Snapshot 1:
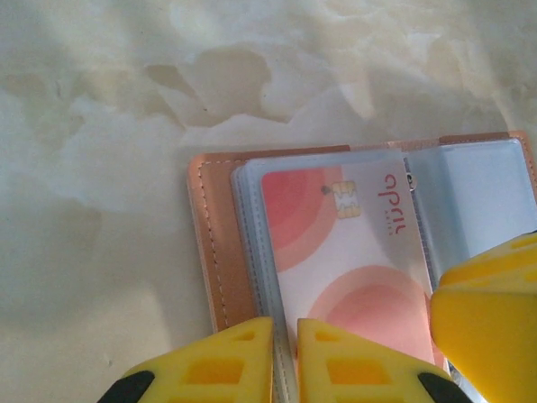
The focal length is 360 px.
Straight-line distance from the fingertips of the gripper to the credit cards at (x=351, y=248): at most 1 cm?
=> No.
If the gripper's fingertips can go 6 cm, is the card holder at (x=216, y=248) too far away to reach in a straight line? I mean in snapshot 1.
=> No.
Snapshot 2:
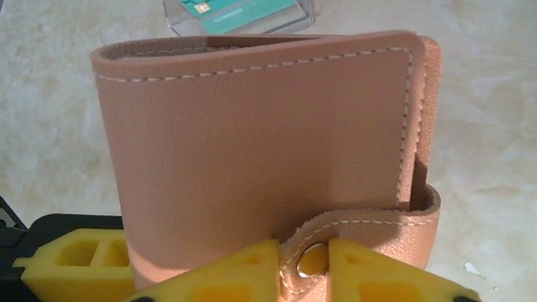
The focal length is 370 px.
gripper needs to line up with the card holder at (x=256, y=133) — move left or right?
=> Left.
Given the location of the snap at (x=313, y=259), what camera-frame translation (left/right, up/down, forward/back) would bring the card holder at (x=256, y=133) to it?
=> Right 1.2 cm, down 3.0 cm, forward 0.9 cm.
